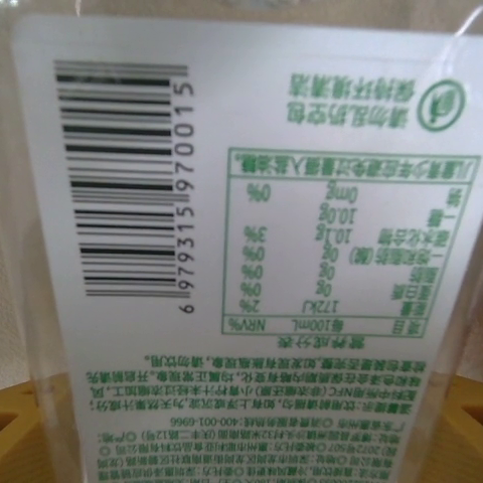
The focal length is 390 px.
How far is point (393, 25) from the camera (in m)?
0.07
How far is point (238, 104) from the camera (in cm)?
4.2
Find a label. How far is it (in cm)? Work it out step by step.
Pixel: (263, 195)
Edge pixels: (47, 247), (468, 263)
Span in pixels = √((468 - 47)² + (263 - 247)²) = 421 px
Real span ≈ 5.3 cm
Depth = focal length × real span / span in pixels = 390 × 5.3 / 421 = 4.9 cm
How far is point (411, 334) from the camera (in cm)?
5.3
